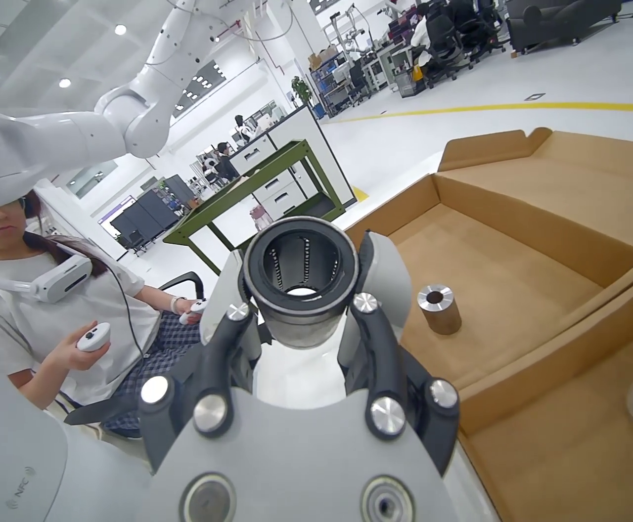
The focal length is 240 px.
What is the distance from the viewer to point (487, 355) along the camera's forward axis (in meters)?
0.233

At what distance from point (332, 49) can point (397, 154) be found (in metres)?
4.639

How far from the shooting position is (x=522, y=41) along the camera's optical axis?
243.9 centimetres

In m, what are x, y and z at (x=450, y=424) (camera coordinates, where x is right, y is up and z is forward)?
(0.039, -0.048, 0.060)

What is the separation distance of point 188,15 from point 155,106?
18.0cm

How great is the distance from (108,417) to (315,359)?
1.984ft

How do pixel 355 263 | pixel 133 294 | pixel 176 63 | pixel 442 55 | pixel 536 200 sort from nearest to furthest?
pixel 355 263 < pixel 536 200 < pixel 176 63 < pixel 133 294 < pixel 442 55

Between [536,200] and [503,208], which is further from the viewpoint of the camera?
[503,208]

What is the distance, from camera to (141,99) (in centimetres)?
47.9

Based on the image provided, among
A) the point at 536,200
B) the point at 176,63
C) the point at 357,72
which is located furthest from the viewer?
the point at 357,72

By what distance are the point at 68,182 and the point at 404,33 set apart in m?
7.730

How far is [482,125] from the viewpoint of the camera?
183.1 centimetres

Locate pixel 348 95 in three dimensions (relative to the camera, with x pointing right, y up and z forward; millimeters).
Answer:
(1015, 3788, 5658)

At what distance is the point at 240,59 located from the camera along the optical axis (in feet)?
18.939

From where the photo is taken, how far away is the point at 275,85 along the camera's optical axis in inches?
235.65

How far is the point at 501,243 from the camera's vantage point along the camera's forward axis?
1.020ft

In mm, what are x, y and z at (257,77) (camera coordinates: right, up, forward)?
(-1259, 4387, 5886)

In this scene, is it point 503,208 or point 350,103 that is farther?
point 350,103

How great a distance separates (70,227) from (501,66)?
763.6cm

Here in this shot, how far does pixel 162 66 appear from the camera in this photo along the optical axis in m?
0.447

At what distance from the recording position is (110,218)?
551.6 centimetres

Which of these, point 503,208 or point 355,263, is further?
point 503,208

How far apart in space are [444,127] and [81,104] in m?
7.195
